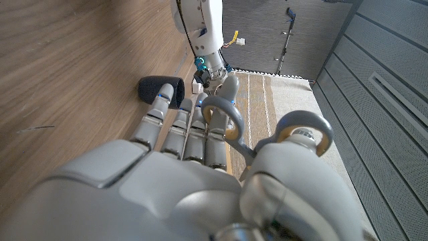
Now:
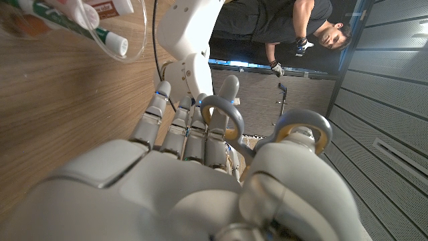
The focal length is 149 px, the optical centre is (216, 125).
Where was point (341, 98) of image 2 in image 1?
[352, 26]
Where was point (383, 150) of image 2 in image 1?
[377, 84]
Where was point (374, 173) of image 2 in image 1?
[361, 106]
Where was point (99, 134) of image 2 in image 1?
[128, 67]
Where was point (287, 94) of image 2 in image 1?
[295, 23]
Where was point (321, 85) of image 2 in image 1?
[334, 10]
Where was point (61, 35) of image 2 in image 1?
out of view
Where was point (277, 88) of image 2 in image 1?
[284, 14]
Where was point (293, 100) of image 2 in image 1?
[300, 29]
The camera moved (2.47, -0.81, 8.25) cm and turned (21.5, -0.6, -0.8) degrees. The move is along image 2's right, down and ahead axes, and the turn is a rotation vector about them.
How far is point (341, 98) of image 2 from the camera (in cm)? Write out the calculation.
In image 1: (352, 26)
Lens distortion: small, but non-square pixels can throw off triangulation
Estimated depth ≈ 187.8 cm
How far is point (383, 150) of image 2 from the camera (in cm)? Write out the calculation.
In image 1: (377, 84)
Lens distortion: small
With the camera's turn undone = (377, 84) rotated by (-21.5, 0.6, 0.8) degrees = (376, 143)
Parallax in x = 376 - 383 = -7 px, too small to triangulate
Estimated depth ≈ 128.0 cm
